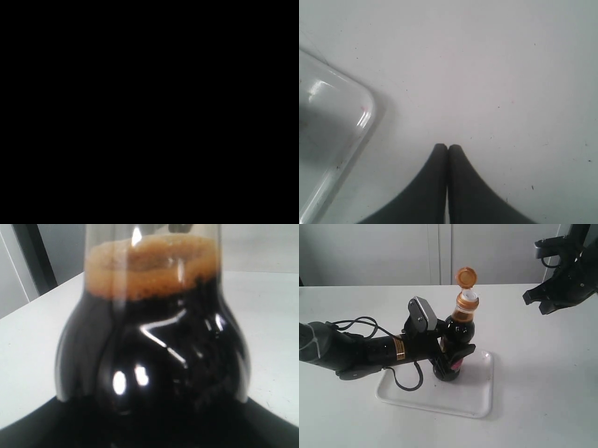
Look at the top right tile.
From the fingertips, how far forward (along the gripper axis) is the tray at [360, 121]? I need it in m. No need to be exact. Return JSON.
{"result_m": 0.16}
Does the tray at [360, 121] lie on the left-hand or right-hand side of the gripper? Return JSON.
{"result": "left"}
